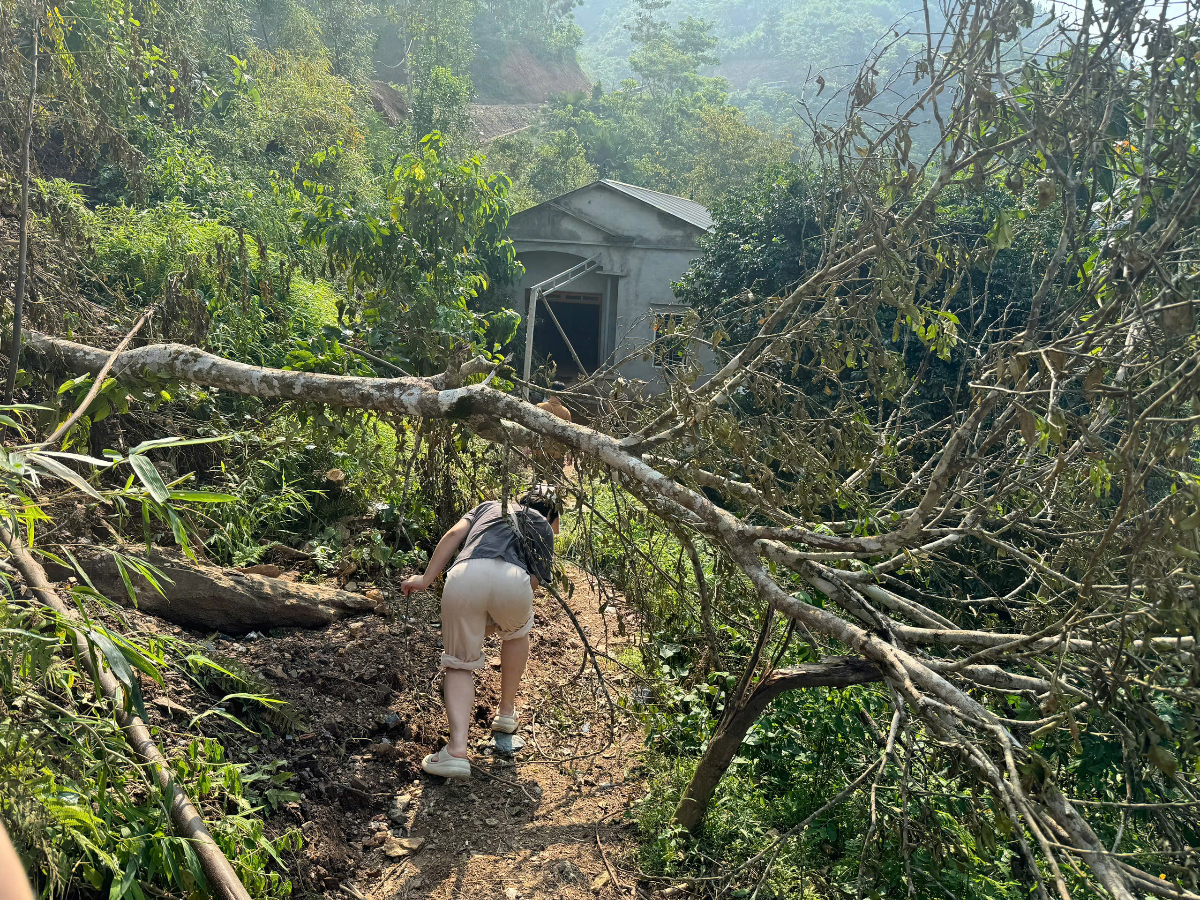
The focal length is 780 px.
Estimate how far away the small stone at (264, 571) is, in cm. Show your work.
Edge pixels: (242, 569), (281, 574)
True size ≈ 22.5 cm
Size in pixels = √((281 − 242)² + (574 − 569)²) = 39 px
Depth = focal length × true size ÷ size in pixels = 780 × 22.5 ÷ 39 = 450.0 cm
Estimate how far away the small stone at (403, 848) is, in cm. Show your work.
Edge pixels: (382, 845), (422, 845)
True size ≈ 17.0 cm
Size in pixels = 422 − 382 = 40 px
Depth = focal length × true size ÷ size in pixels = 780 × 17.0 ÷ 40 = 331.5 cm
